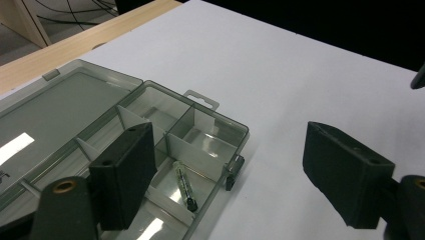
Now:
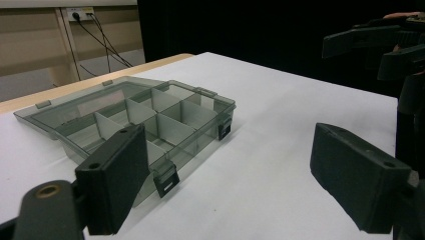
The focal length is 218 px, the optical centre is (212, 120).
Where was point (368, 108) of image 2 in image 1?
[413, 103]
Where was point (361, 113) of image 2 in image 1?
[405, 114]
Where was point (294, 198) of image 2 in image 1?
out of view
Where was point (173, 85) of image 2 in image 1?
[152, 87]
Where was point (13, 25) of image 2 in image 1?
out of view
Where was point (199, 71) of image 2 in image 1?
[188, 39]
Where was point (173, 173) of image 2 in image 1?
out of view
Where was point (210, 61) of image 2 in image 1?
[202, 16]
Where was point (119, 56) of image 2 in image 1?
out of view
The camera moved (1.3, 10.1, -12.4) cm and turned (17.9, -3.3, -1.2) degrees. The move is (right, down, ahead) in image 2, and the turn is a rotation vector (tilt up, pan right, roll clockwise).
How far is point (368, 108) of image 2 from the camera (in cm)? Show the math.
In image 1: (413, 103)
Lens distortion: small
Corrected for the turn = (413, 103) rotated by (-17.9, 3.3, 1.2) degrees = (444, 178)
Parallax in x = 444 - 368 = 76 px
Pixels from centre = 444 - 212 = 232 px
Depth = (focal length * move right - pixels from centre * move ahead) / parallax = (218 * 1.3 - 232 * (-12.4)) / 76 = (283.4 - (-2876.8)) / 76 = 3160.2 / 76 = 41.6 cm
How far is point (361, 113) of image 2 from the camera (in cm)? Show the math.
In image 1: (405, 114)
Lens distortion: small
Corrected for the turn = (405, 114) rotated by (-17.9, 3.3, 1.2) degrees = (438, 190)
Parallax in x = 438 - 361 = 77 px
Pixels from centre = 438 - 212 = 226 px
Depth = (focal length * move right - pixels from centre * move ahead) / parallax = (218 * 1.3 - 226 * (-12.4)) / 77 = (283.4 - (-2802.4)) / 77 = 3085.8 / 77 = 40.1 cm
